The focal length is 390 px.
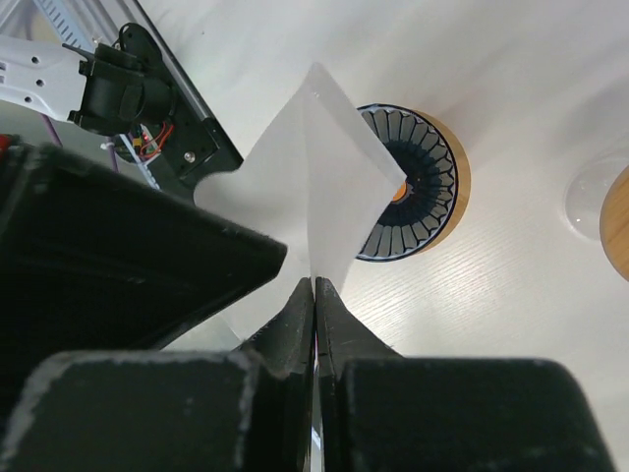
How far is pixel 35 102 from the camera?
1.138 feet

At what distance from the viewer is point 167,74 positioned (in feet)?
1.63

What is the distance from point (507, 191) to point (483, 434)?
434 millimetres

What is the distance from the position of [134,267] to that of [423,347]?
16.73 inches

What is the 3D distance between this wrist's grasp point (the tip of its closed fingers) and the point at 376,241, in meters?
0.17

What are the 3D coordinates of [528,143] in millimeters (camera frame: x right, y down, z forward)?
(219, -100, 399)

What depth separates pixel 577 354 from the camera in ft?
1.38

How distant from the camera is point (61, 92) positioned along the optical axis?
0.36 metres

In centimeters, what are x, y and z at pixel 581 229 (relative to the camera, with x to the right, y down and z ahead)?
(27.5, -0.9, 39.8)

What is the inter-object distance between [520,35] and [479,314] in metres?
0.30

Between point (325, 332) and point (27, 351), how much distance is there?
75 mm

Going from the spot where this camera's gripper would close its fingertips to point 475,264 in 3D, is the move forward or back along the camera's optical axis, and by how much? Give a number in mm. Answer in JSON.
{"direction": "forward", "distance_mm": 286}

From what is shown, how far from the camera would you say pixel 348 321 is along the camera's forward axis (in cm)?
9.6

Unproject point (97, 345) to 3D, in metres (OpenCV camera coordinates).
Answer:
(-0.061, 0.030, 0.106)

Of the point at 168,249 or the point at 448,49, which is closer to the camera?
the point at 168,249

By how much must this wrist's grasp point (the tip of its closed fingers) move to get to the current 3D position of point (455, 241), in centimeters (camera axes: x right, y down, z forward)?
(15.7, -1.4, 28.8)

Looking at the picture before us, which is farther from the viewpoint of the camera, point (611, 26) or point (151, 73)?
point (151, 73)

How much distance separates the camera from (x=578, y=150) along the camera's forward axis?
38.7 centimetres

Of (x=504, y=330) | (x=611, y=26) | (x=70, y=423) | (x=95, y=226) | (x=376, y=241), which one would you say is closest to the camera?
(x=70, y=423)

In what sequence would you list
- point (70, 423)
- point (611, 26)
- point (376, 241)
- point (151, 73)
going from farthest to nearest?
1. point (151, 73)
2. point (611, 26)
3. point (376, 241)
4. point (70, 423)

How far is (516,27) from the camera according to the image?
0.38 meters

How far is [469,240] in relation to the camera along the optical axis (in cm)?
43.3

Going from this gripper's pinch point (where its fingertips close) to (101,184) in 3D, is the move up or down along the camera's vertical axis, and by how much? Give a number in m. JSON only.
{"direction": "up", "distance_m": 0.030}

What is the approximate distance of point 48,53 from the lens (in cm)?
34.1

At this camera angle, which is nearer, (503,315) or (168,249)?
(168,249)

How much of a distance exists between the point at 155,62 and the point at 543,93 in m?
0.46

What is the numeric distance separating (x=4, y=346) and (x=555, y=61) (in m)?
0.47
